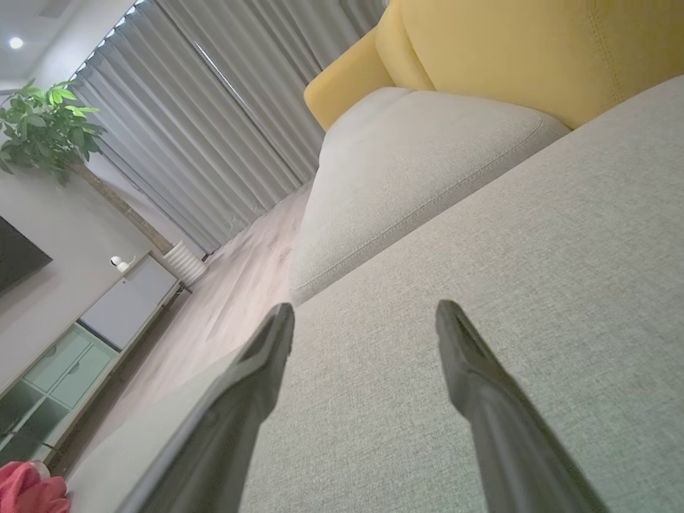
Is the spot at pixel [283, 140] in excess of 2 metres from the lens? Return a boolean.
True
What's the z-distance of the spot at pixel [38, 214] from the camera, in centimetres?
268.4
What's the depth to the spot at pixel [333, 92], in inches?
105.7
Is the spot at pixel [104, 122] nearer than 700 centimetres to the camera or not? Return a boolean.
True
